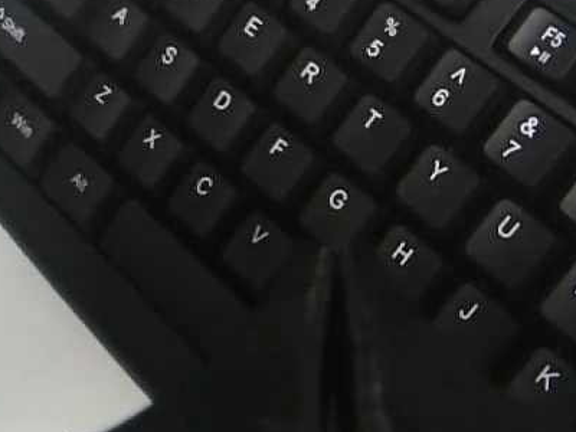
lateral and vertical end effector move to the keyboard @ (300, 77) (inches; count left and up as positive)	0, 1
